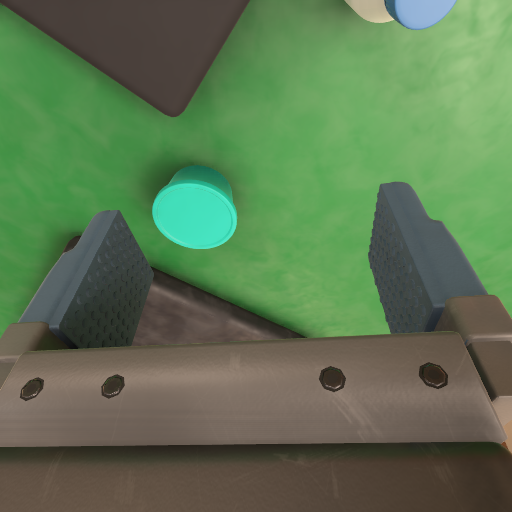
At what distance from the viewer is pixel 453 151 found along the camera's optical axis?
39.3cm

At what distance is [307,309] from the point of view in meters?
0.635

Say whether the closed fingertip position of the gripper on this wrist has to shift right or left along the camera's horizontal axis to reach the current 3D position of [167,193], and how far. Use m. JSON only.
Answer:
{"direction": "left", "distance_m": 0.101}

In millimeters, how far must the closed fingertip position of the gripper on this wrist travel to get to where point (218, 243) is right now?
304

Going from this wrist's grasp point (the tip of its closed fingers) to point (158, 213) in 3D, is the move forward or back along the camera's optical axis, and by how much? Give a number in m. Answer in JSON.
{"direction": "forward", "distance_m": 0.269}

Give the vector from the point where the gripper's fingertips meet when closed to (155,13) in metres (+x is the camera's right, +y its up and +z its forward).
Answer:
(-0.078, 0.185, 0.129)

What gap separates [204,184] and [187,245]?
10.0 centimetres

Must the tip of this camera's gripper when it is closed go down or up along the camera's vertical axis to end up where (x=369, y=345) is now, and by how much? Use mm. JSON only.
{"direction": "down", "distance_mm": 26}

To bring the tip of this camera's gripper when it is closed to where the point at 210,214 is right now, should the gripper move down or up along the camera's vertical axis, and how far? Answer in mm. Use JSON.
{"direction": "up", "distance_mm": 42}

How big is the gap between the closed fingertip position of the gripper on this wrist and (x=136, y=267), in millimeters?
48

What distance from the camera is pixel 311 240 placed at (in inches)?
19.81

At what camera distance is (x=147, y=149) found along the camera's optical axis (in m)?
0.401

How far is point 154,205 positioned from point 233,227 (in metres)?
0.099

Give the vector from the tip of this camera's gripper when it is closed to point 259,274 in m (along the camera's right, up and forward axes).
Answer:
(0.008, -0.041, 0.433)

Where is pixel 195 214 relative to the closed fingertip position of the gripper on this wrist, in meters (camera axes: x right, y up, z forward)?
(-0.072, 0.043, 0.269)

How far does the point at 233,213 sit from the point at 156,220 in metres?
0.098

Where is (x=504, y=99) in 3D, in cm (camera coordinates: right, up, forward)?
(26.7, 16.8, 34.9)

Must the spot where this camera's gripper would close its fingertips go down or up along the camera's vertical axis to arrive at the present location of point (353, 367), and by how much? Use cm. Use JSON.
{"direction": "down", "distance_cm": 3.0}

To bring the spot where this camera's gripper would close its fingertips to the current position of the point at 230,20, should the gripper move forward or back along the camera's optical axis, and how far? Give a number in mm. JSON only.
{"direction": "forward", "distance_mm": 134}

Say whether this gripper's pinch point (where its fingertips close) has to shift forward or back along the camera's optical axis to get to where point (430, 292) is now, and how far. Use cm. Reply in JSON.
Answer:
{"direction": "back", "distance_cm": 5.2}
